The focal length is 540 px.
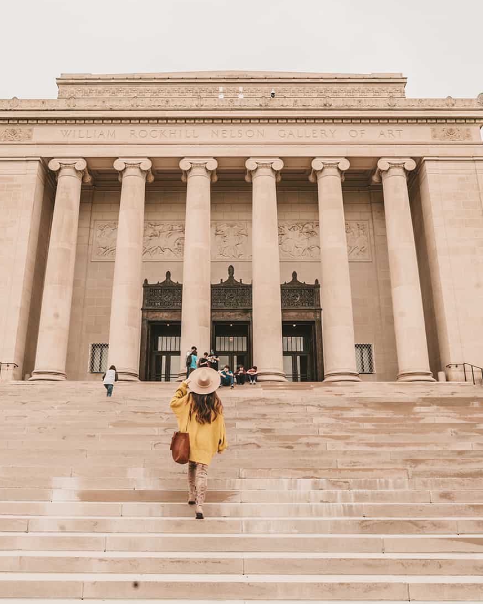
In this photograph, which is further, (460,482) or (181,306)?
(181,306)

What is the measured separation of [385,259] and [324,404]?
14413 mm

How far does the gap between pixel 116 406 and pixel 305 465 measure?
7.75 m

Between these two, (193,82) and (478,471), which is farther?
(193,82)

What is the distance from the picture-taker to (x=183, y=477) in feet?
33.7

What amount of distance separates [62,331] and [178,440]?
17694 mm

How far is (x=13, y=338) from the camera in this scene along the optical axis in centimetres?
2382

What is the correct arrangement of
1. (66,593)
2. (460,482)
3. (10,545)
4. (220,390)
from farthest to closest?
(220,390) → (460,482) → (10,545) → (66,593)

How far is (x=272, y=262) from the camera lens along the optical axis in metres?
25.3

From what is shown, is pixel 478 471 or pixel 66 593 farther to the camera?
pixel 478 471

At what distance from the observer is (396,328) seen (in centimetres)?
2499

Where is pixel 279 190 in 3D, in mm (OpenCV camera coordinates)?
(2194, -6414, 31005)

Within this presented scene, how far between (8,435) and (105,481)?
4.88 metres

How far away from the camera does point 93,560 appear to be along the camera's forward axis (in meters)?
6.75

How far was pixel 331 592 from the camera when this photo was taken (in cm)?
621

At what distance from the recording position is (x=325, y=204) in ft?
86.9

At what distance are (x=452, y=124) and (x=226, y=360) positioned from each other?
55.4 ft

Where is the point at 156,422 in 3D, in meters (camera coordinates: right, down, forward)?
(-2.31, 3.28, 14.50)

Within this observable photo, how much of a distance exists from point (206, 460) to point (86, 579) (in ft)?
8.44

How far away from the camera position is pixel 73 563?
6.74 meters

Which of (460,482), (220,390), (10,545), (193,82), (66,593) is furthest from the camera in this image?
(193,82)

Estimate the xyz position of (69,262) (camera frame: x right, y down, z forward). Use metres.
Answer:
(-8.24, -1.91, 25.43)

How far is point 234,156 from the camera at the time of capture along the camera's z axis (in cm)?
2709
